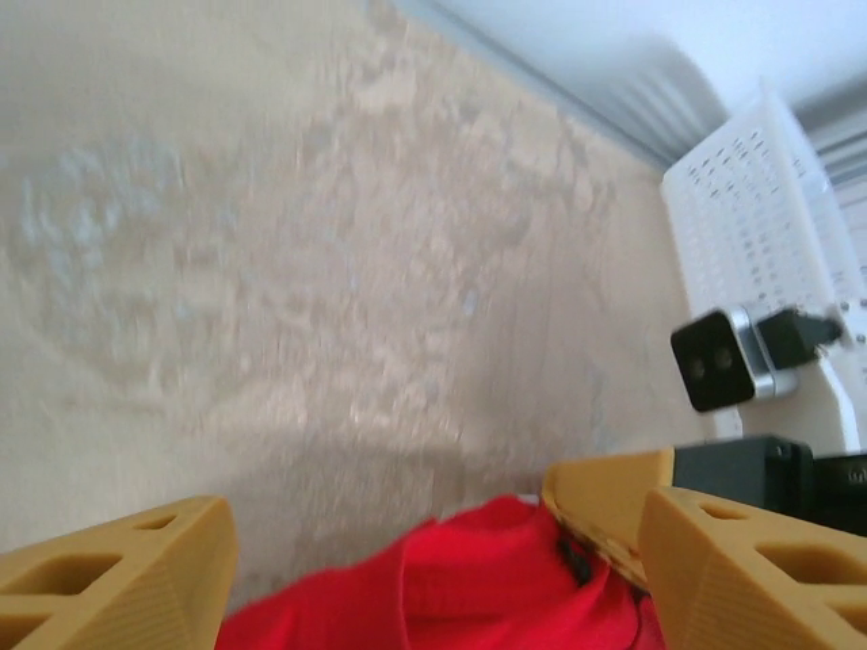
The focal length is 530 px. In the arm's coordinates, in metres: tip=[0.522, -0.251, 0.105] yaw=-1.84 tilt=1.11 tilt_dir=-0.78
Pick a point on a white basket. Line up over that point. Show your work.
White basket: pixel (759, 218)
Going straight down, the gripper lands at: (228, 530)
Error right in the picture ≈ 0.340 m
Error up in the picture ≈ 0.234 m
Picture right, in the arm's axes = (cos(yaw), sin(yaw)) = (cos(-1.84), sin(-1.84)) = (-0.266, -0.964)
Picture up, in the arm's axes = (-sin(yaw), cos(yaw)) = (0.964, -0.266)
Move = error right · picture right + error up · picture up = 0.340 · (-0.266, -0.964) + 0.234 · (0.964, -0.266) = (0.135, -0.390) m
Target = tip + move = (0.522, -0.251) + (0.135, -0.390) = (0.657, -0.641) m
Distance to move = √(0.135² + (-0.390)²) = 0.413 m
Lined up before moving (within 0.02 m)? 0.413 ≥ 0.02, so no
